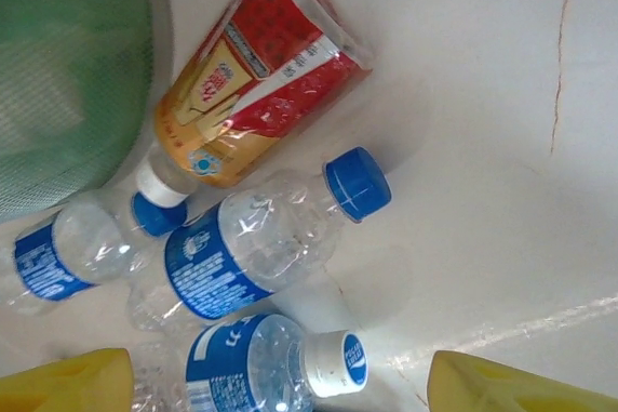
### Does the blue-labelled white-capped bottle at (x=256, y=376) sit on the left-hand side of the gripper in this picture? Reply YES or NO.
YES.

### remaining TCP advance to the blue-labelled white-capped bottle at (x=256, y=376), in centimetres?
Estimated 8 centimetres.

